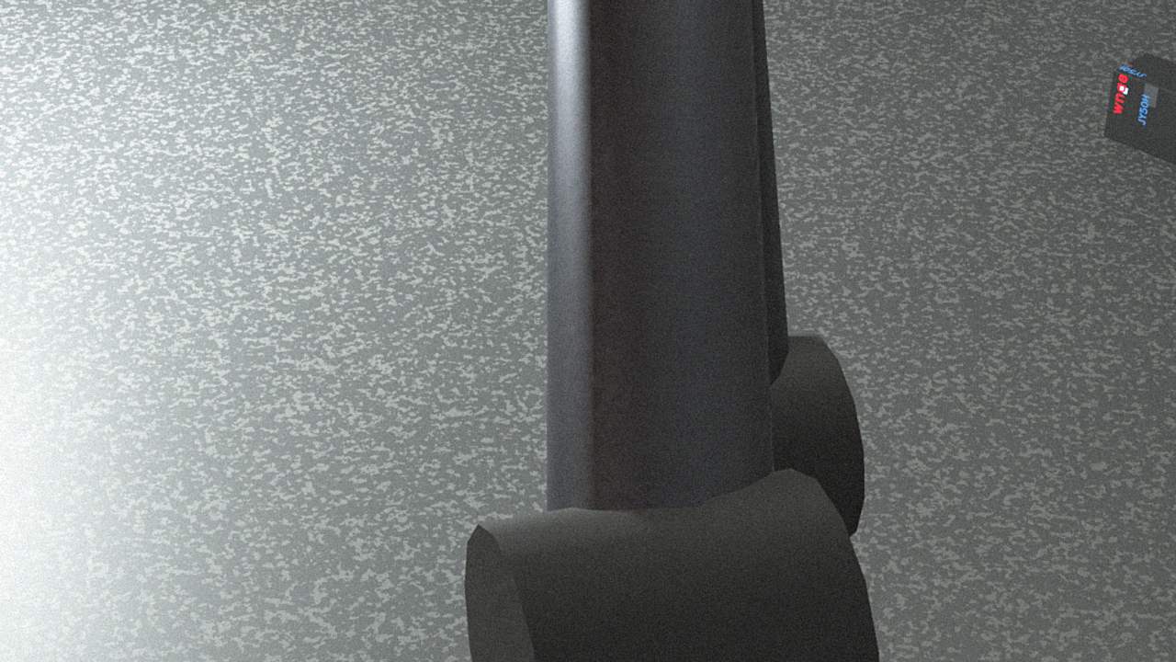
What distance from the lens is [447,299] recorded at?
1150 mm

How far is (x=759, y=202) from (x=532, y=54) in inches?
30.55

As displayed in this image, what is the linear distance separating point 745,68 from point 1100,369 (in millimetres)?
526

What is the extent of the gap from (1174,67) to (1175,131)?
4.1 cm

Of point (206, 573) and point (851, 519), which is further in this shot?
point (206, 573)

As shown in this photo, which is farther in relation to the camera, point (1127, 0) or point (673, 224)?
point (1127, 0)

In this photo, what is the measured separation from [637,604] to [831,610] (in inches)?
1.81

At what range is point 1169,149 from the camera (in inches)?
50.27

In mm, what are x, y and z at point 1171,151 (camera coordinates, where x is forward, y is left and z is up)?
(1276, -319, 98)

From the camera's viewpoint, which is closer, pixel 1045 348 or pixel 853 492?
pixel 853 492

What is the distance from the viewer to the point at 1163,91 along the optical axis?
4.150 ft

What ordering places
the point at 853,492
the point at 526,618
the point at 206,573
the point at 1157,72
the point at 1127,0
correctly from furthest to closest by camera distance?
the point at 1127,0, the point at 1157,72, the point at 206,573, the point at 853,492, the point at 526,618

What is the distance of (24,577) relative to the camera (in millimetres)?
962

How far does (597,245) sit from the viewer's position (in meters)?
0.591

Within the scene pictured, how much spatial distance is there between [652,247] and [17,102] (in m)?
0.814

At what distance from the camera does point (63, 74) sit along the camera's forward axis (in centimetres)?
134.8

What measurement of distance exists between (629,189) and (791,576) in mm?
114

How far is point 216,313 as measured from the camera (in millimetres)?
1135

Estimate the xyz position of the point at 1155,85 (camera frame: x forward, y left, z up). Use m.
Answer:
(1.268, -0.308, 0.133)

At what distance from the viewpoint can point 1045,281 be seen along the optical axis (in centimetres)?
117.3

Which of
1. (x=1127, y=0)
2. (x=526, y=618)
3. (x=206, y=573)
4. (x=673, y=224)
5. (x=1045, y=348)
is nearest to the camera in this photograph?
(x=526, y=618)

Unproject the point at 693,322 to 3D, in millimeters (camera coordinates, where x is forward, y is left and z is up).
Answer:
(576, -26, 2)

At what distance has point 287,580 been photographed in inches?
37.93
